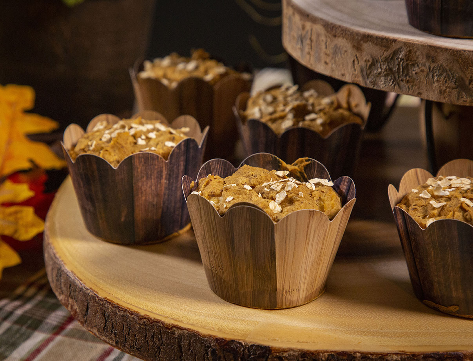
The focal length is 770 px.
- length estimate for the scalloped rim of cup at (x=258, y=207) (inches): 3.0
- distance from the scalloped wooden cupcake wrapper at (x=267, y=244) to the yellow leaf at (x=35, y=123) (inches): 8.1
- depth of the black metal stand leg at (x=430, y=139) (inches): 18.4
- the scalloped wooden cupcake wrapper at (x=267, y=244) distance from lens (inches): 13.5
